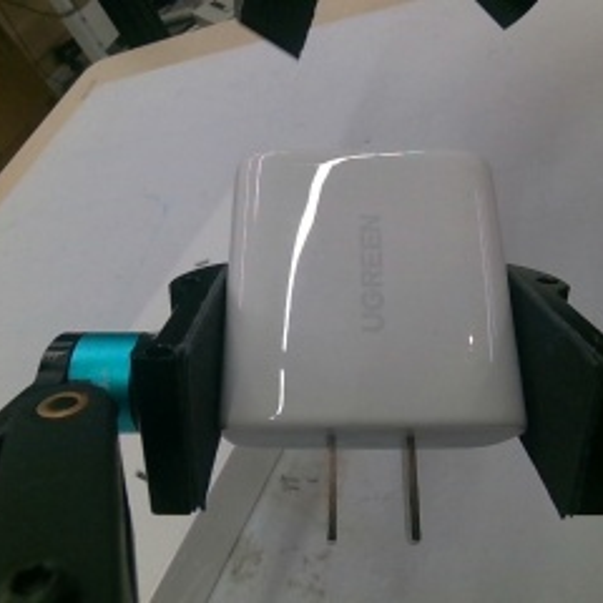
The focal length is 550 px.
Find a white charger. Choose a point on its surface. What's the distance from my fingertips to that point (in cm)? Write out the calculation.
Where the fingertips would meet: pixel (363, 332), depth: about 11.2 cm
White charger: pixel (370, 353), depth: about 9.4 cm
Forward = object depth - fingertip depth = 9.4 - 11.2 = -1.8 cm
Right of the fingertips: about -0.1 cm
Down from the fingertips: about 0.2 cm
Straight-line distance = sqrt(forward^2 + right^2 + down^2) = sqrt((-1.8)^2 + (-0.1)^2 + 0.2^2) = 1.8 cm
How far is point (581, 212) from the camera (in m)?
0.24
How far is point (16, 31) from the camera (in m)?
3.04
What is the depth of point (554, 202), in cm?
24.7
